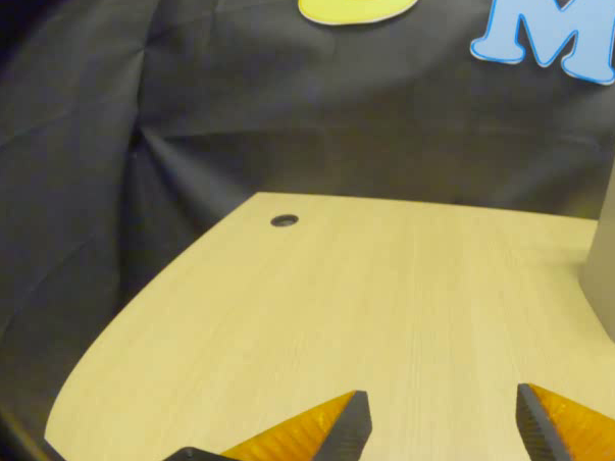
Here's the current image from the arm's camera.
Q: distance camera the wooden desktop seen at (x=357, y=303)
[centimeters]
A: Roughly 42.0 centimeters from the viewpoint.
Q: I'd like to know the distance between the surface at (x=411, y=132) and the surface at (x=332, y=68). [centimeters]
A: I'd say 23.8 centimeters.
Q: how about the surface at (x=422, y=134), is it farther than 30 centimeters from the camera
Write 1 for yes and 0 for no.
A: 1
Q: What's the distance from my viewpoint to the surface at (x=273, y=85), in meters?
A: Around 0.691 meters.
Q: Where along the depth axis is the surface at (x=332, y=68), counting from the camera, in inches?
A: The depth is 24.9 inches.
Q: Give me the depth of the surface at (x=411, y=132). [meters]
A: Approximately 0.642 meters.
